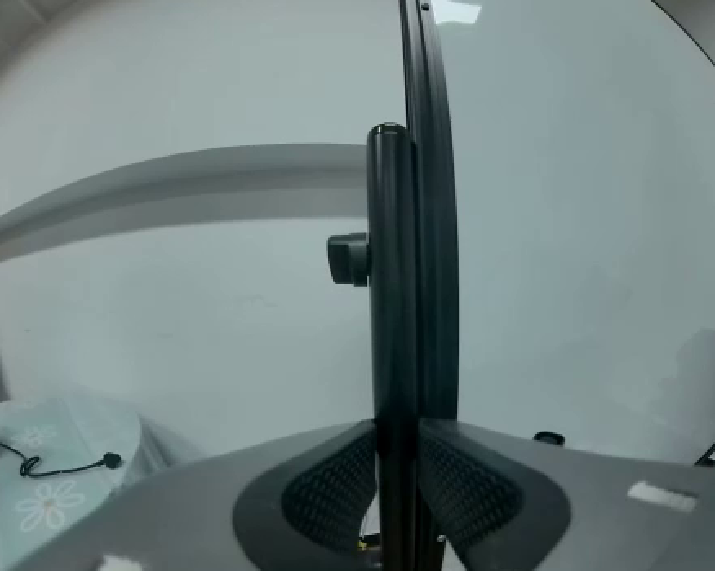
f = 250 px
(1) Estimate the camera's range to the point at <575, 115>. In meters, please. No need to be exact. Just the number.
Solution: 0.68
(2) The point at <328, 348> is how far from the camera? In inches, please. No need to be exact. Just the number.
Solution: 27
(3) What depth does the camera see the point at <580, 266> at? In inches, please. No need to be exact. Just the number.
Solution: 27
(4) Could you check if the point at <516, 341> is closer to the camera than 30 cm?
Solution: no
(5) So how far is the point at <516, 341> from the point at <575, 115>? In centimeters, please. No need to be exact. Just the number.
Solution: 100
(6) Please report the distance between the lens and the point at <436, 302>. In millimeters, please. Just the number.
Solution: 101
